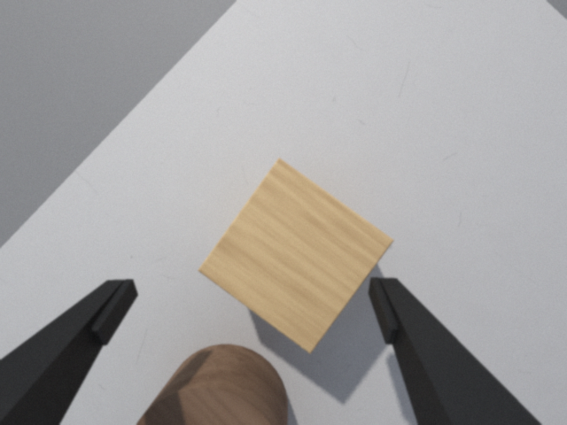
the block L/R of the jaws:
right
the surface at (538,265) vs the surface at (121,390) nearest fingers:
the surface at (121,390)
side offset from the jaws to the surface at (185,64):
left 32 mm
